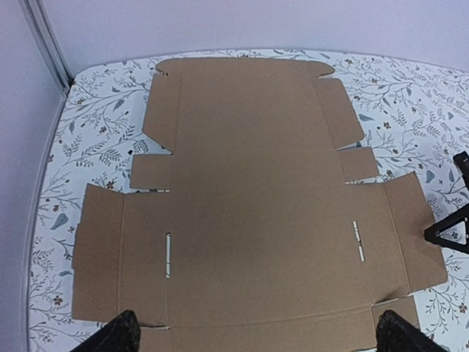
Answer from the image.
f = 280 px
* **the cardboard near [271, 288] distance to camera:** 324 millimetres.
